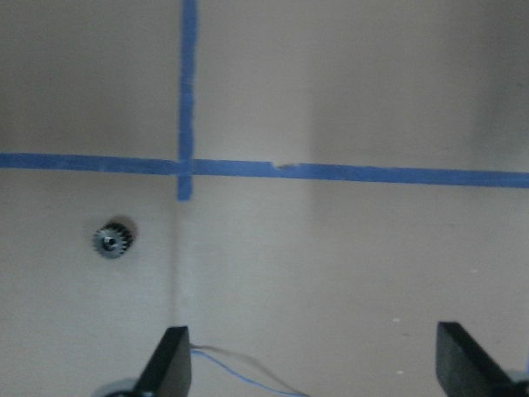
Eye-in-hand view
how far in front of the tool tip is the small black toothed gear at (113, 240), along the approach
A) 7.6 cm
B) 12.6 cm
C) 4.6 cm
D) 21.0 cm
B

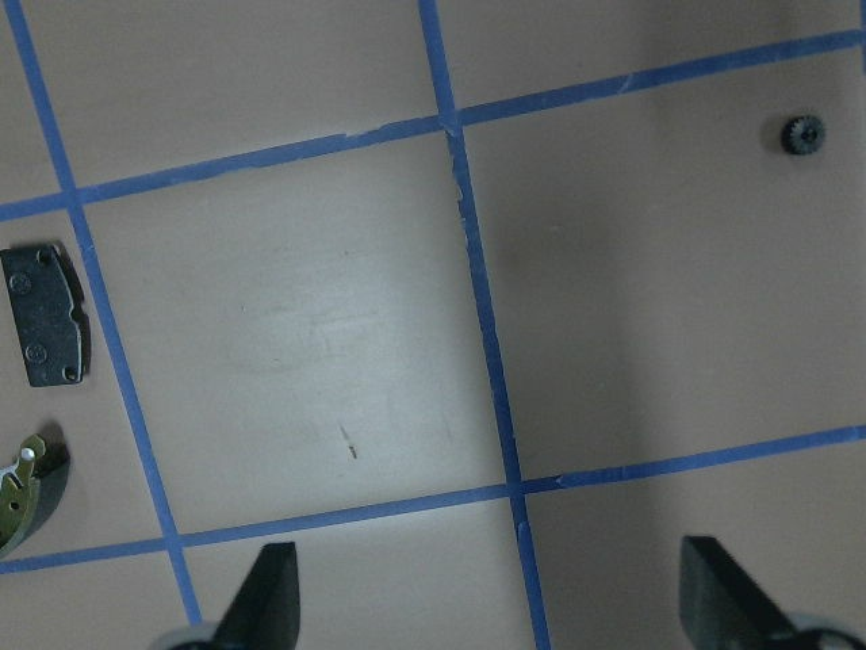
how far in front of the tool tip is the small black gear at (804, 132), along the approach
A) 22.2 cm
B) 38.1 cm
A

